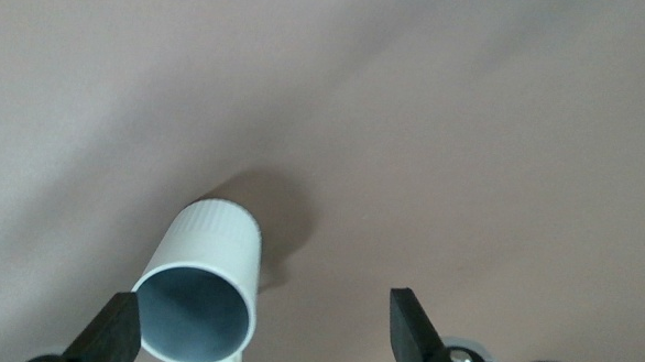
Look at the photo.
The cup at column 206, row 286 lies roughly 7 in from the fingertips.
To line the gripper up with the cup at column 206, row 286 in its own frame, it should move 2 in left and 3 in down.
